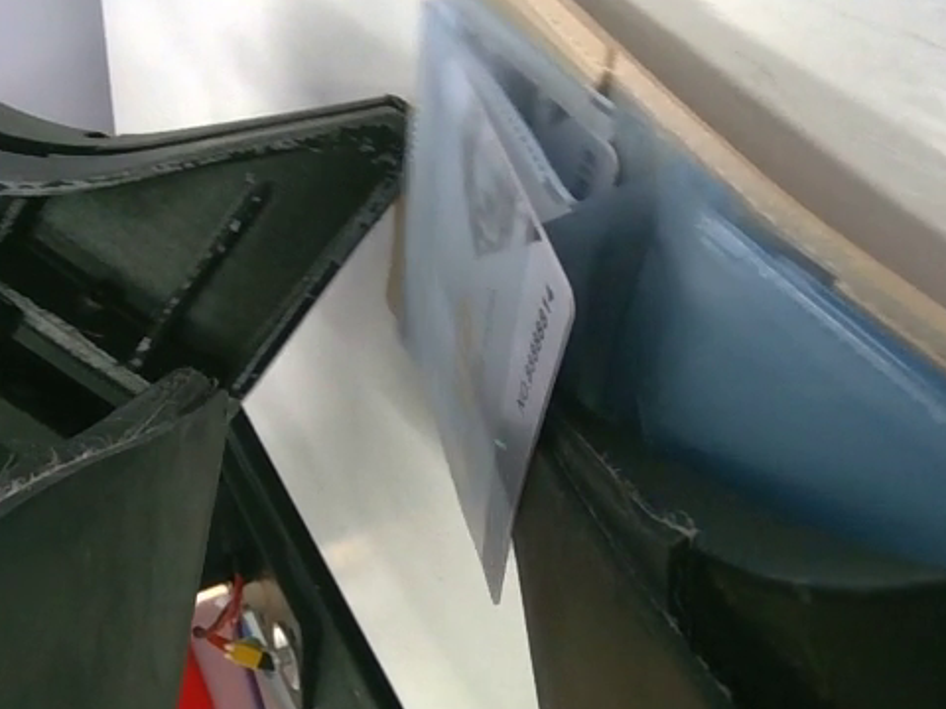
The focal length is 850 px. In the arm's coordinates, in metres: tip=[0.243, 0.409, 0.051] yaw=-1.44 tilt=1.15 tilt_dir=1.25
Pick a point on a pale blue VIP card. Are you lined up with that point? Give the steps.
Pale blue VIP card: pixel (487, 290)
Spot straight below the gripper: (455, 363)
Error right in the picture ≈ 0.011 m
Error up in the picture ≈ 0.021 m
Picture right, in the arm's axes = (cos(yaw), sin(yaw)) = (cos(-1.44), sin(-1.44)) = (0.130, -0.991)
Picture up, in the arm's axes = (-sin(yaw), cos(yaw)) = (0.991, 0.130)
Move = error right × picture right + error up × picture up = 0.011 × (0.130, -0.991) + 0.021 × (0.991, 0.130) = (0.022, -0.008) m
New position = tip + move = (0.243, 0.409) + (0.022, -0.008) = (0.265, 0.401) m
Distance to move = √(0.022² + (-0.008)²) = 0.023 m
Lined up (within 0.02 m)? 0.023 ≥ 0.02, so no
